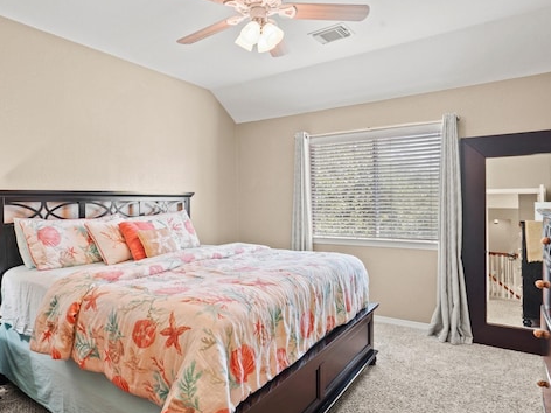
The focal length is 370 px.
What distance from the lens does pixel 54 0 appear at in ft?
8.48

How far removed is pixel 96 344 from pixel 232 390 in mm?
780

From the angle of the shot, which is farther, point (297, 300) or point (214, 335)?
point (297, 300)

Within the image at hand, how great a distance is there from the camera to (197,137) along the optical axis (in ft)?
15.2

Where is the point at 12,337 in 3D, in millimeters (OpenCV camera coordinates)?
(-1836, 916, 2429)

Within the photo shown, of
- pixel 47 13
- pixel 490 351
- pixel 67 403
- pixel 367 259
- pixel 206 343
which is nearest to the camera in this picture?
pixel 206 343

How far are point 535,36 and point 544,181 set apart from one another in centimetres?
118

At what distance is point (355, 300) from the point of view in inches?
112

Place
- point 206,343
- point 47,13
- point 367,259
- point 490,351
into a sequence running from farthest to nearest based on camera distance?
point 367,259, point 490,351, point 47,13, point 206,343

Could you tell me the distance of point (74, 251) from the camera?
2745 mm

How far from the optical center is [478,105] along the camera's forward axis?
12.4 ft

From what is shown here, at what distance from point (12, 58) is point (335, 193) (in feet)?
11.4

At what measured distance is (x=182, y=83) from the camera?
14.4ft

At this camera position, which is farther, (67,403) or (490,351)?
(490,351)

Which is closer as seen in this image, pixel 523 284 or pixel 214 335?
pixel 214 335

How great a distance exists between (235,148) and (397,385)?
359cm

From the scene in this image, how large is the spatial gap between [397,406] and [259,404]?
1238 mm

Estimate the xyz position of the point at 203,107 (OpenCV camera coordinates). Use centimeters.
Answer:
(-92, -125, 473)

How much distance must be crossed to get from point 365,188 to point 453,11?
1952 millimetres

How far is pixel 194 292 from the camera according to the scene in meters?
1.83

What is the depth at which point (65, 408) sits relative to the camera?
202cm

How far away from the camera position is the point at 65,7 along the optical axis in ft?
8.79

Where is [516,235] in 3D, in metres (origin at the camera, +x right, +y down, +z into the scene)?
(2.10, 0.26, 3.49)
